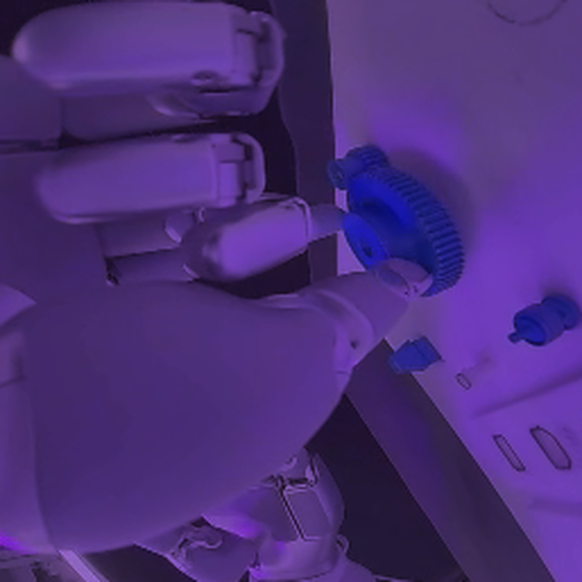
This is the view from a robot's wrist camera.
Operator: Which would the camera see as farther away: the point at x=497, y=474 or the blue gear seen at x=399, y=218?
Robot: the point at x=497, y=474
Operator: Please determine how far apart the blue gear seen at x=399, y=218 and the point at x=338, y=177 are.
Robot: 40 millimetres
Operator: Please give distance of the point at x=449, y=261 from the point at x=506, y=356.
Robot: 53 millimetres
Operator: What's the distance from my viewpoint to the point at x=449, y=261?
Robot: 121 millimetres
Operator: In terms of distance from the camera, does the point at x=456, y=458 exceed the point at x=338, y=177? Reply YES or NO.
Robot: YES
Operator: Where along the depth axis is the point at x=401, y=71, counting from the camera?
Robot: 100 millimetres
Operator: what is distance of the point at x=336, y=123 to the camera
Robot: 165 millimetres
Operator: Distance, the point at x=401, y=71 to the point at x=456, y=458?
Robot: 289 millimetres
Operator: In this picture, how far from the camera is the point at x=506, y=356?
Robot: 130 millimetres
